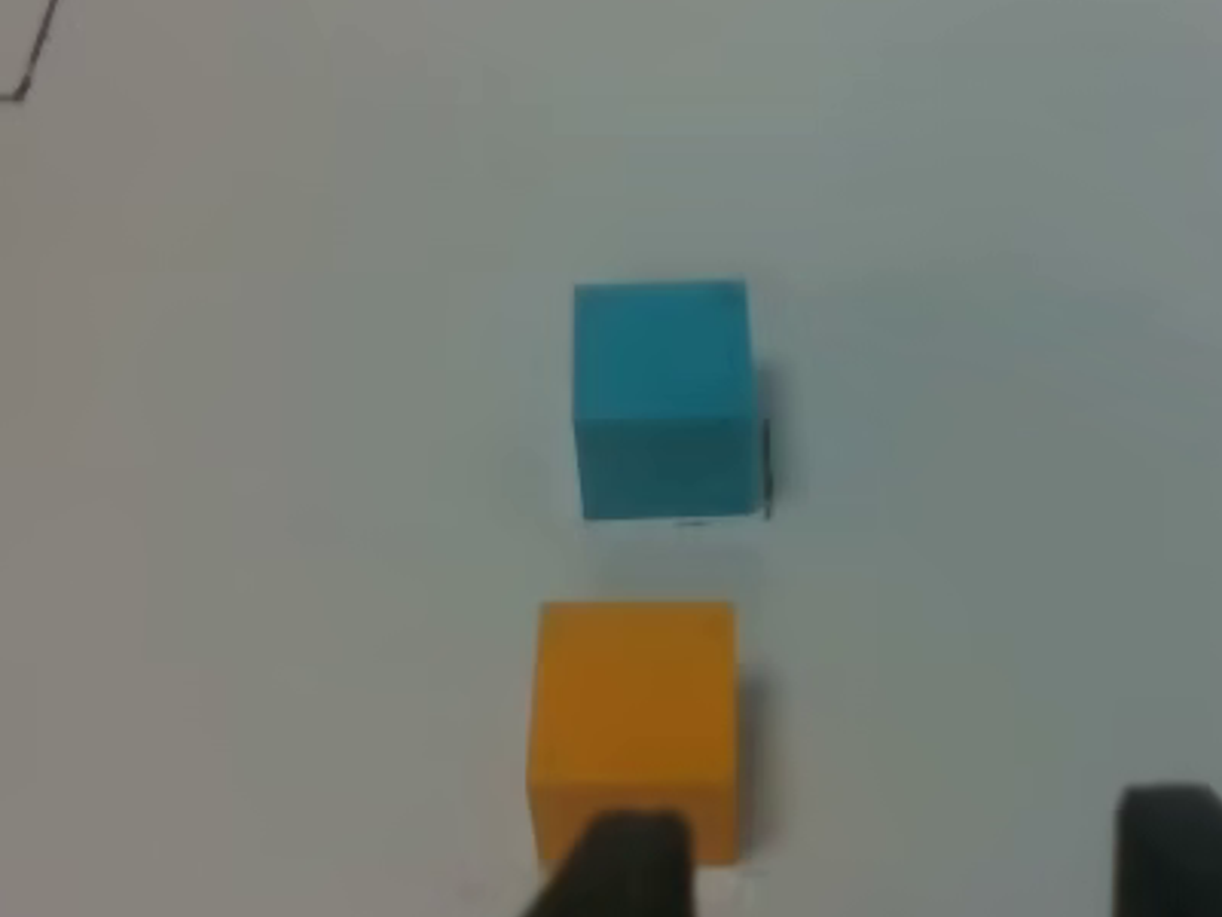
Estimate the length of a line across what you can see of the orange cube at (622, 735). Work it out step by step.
Physical span ≈ 4.1 cm
Endpoints: (531, 738), (745, 731)
Span in pixels = sqrt((745 - 531)^2 + (738 - 731)^2) = 214 px
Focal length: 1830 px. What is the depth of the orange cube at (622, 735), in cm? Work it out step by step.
Distance from the camera = focal length * physical span / span in pixels = 1830 * 4.1 / 214 = 35.1 cm
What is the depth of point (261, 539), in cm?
42.2
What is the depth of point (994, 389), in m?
0.460
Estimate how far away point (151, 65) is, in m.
0.526
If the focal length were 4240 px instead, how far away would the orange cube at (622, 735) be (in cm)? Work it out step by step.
Distance from the camera = focal length * physical span / span in pixels = 4240 * 4.1 / 214 = 81.2 cm
